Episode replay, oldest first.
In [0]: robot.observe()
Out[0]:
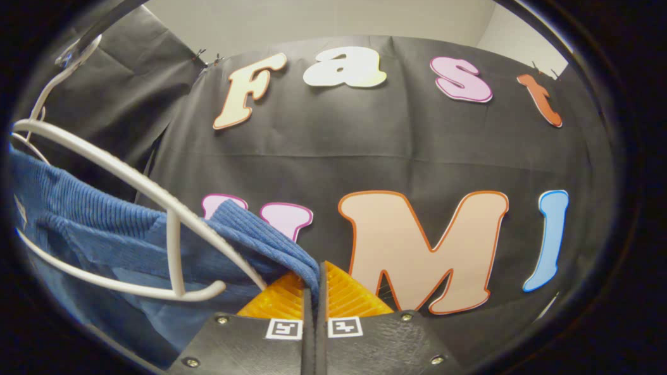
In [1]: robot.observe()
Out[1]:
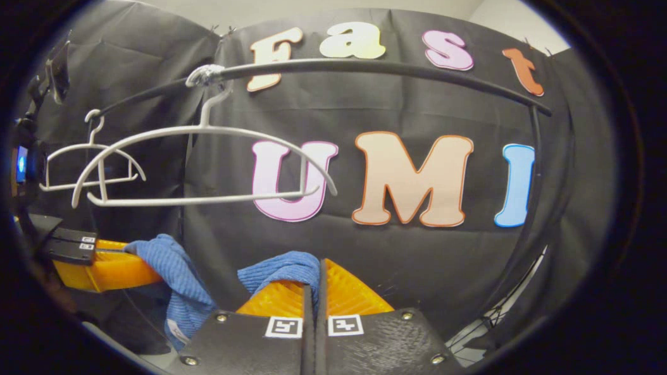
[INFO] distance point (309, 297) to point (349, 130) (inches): 23
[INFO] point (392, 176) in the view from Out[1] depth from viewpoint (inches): 23
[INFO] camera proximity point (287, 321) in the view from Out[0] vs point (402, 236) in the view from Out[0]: point (287, 321) in the view from Out[0]
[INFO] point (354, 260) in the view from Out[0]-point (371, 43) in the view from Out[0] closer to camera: point (354, 260) in the view from Out[0]
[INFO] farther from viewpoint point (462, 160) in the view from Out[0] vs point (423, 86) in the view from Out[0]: point (423, 86) in the view from Out[0]
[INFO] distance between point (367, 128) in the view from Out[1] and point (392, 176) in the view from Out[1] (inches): 7
